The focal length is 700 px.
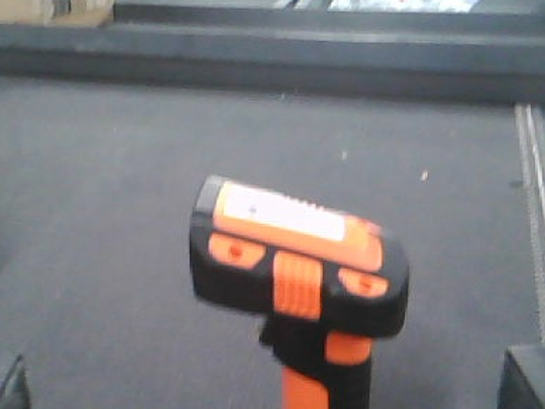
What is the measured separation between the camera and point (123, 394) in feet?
1.507

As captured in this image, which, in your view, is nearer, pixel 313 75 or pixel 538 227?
pixel 538 227

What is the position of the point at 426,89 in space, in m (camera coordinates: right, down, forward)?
(0.192, -0.144, 0.883)

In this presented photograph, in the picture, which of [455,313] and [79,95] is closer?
[455,313]

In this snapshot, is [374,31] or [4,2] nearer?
[4,2]

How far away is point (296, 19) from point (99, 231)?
0.620 meters

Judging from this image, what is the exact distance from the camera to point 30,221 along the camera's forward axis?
655mm

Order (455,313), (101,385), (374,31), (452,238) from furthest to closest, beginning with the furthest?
(374,31) > (452,238) > (455,313) > (101,385)

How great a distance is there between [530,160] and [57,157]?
505 millimetres

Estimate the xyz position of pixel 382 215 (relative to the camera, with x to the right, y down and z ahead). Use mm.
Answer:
(101, 10, 646)

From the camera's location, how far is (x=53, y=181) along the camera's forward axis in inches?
28.49

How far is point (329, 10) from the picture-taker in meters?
1.111

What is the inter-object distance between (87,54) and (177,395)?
644mm

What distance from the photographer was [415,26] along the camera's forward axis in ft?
3.549

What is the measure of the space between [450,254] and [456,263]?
0.047 feet

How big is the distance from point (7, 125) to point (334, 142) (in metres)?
0.401

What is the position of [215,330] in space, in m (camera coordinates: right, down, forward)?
(-0.042, 0.092, 0.512)

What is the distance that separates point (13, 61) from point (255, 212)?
81.6 centimetres

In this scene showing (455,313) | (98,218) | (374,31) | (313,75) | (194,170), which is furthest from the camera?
(374,31)

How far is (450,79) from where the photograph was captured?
2.852 feet

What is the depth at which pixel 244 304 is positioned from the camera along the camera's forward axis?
0.300m

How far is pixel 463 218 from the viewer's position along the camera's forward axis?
63.7 centimetres

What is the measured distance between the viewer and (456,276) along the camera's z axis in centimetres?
56.2
